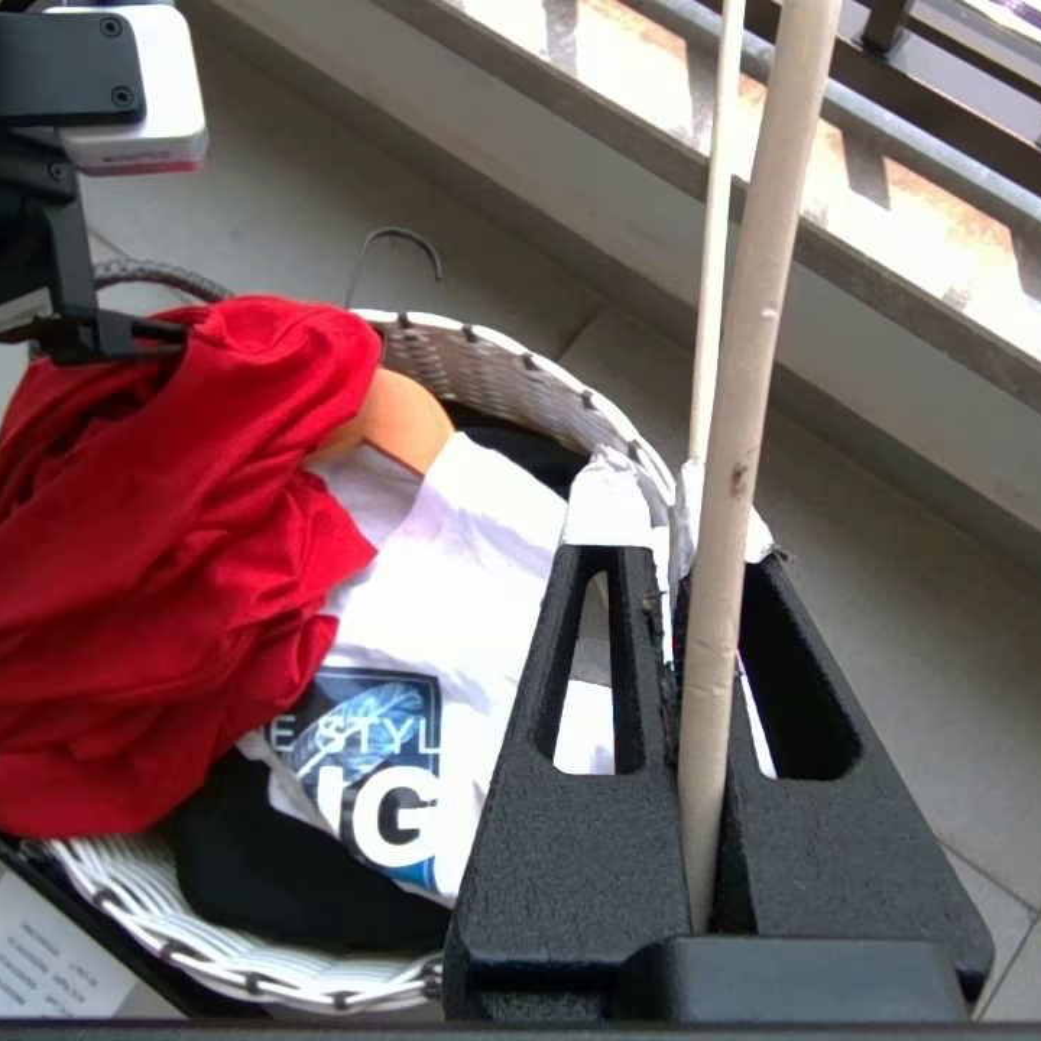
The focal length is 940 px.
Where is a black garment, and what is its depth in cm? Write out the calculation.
Location: (275, 884)
Endpoints: (185, 802), (368, 948)
Size in pixels = sqrt((368 - 185)^2 + (948 - 802)^2) = 234 px
Real size ≈ 11.8 cm
Depth = focal length * real size / size in pixels = 940 * 11.8 / 234 = 47.4 cm
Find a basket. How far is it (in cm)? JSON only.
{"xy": [467, 363], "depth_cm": 53.8}
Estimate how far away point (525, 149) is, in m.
0.766
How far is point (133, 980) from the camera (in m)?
0.503
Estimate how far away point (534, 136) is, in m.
0.737
